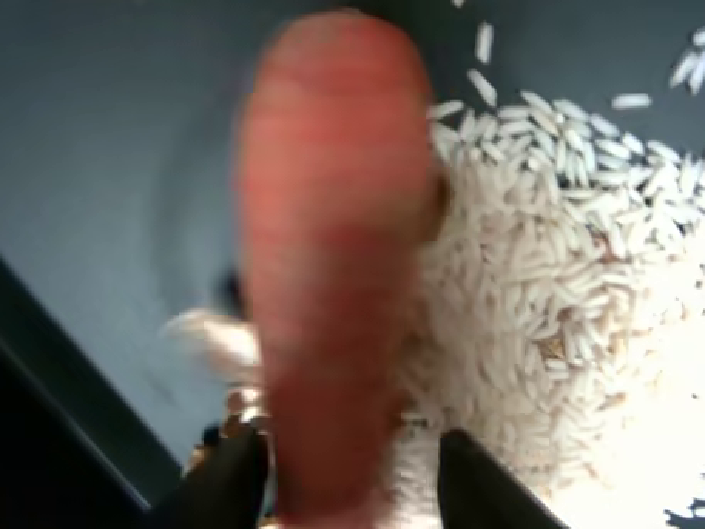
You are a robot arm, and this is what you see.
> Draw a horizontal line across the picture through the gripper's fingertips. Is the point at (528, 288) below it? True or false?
False.
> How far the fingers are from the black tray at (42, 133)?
I estimate 0.086 meters.
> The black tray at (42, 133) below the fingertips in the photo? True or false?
False.
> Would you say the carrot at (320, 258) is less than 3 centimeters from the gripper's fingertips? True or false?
False.
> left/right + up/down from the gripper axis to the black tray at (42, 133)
It's 0.061 meters to the left and 0.054 meters up in the gripper's frame.
